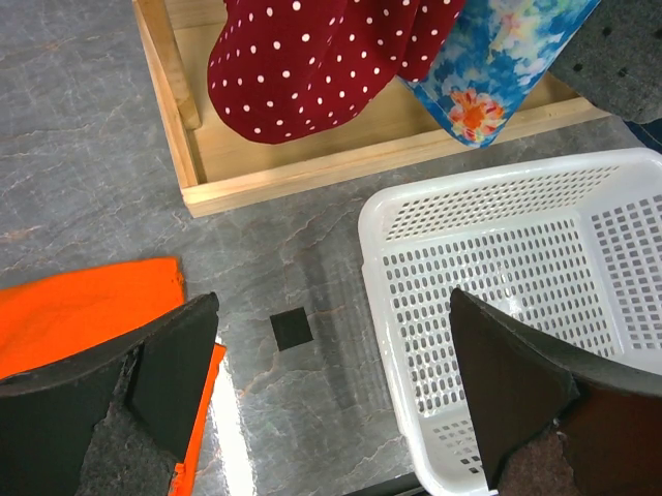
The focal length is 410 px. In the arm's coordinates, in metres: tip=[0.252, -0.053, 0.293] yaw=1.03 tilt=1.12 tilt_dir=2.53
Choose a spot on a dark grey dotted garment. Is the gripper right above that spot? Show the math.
Dark grey dotted garment: pixel (610, 62)
Spot straight below the gripper: (294, 328)
Gap right in the image: about 0.143 m
Gap up in the image: about 0.122 m
Image right, in the arm's axes = (cos(yaw), sin(yaw)) = (cos(1.03), sin(1.03)) = (0.515, 0.857)
Image up, in the arm's axes = (-sin(yaw), cos(yaw)) = (-0.857, 0.515)
Move = gap right * image right + gap up * image up = 0.143 * (0.515, 0.857) + 0.122 * (-0.857, 0.515) = (-0.031, 0.185) m
Goal = tip + move = (0.252, -0.053) + (-0.031, 0.185) = (0.221, 0.132) m
Length of the move = sqrt((-0.031)^2 + 0.185^2) = 0.188 m
Lined up (within 0.02 m)? 0.188 >= 0.02, so no
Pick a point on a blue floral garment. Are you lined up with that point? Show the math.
Blue floral garment: pixel (502, 45)
Spot straight below the gripper: (294, 328)
Gap right in the image: about 0.088 m
Gap up in the image: about 0.130 m
Image right, in the arm's axes = (cos(yaw), sin(yaw)) = (cos(1.03), sin(1.03)) = (0.515, 0.857)
Image up, in the arm's axes = (-sin(yaw), cos(yaw)) = (-0.857, 0.515)
Move = gap right * image right + gap up * image up = 0.088 * (0.515, 0.857) + 0.130 * (-0.857, 0.515) = (-0.066, 0.142) m
Goal = tip + move = (0.252, -0.053) + (-0.066, 0.142) = (0.186, 0.089) m
Length of the move = sqrt((-0.066)^2 + 0.142^2) = 0.157 m
Lined up (within 0.02 m)? 0.157 >= 0.02, so no
